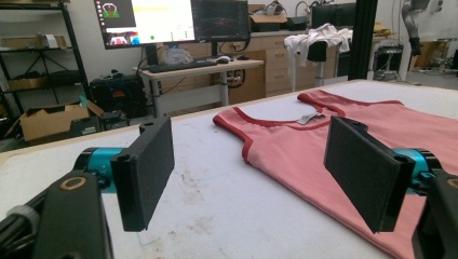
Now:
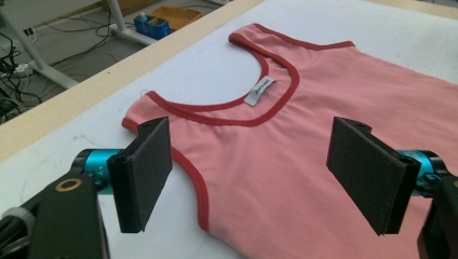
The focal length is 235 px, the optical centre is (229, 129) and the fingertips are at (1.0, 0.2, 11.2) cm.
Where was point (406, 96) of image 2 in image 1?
[445, 130]
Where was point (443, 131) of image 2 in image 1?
out of view
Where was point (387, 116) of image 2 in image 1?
[418, 138]
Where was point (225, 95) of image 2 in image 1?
[283, 118]
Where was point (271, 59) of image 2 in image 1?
[327, 108]
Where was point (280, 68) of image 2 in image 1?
[332, 112]
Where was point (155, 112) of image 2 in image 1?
[235, 117]
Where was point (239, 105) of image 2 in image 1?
[292, 123]
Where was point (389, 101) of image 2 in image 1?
[424, 131]
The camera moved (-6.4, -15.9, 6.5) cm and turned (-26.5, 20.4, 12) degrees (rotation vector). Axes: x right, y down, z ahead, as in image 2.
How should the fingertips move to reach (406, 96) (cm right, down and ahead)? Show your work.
Match in image 1: (445, 130)
Lens distortion: small
With the camera's turn undone = (445, 130) rotated by (26.5, -20.4, -12) degrees = (328, -9)
Shift in y = -9 - 96 = -105 px
Pixels from centre = -9 - 129 = -138 px
Depth = (focal length * move down - pixels from centre * move ahead) / shift = (235 * (-15.9) - (-138) * 6.5) / (-105) = (-3736.5 - (-897)) / (-105) = -2839.5 / (-105) = 27.0 cm
Right of the camera ~ 20.6 cm
Down from the camera ~ -3.8 cm
From the fingertips = (right, down, depth) - fingertips = (20.6, -3.8, 27.0) - (1.0, 0.2, 11.2) = (19.6, -4.0, 15.8) cm
Is that point where the fingertips would close? no
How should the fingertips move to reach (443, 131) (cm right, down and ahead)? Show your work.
Match in image 1: out of view, so can't triangulate
Depth by eye ~ 23.9 cm
Right of the camera ~ 22.0 cm
Down from the camera ~ 0.2 cm
From the fingertips = (right, down, depth) - fingertips = (22.0, 0.2, 23.9) - (1.0, 0.2, 11.2) = (21.0, 0.0, 12.7) cm
Is that point where the fingertips would close? no
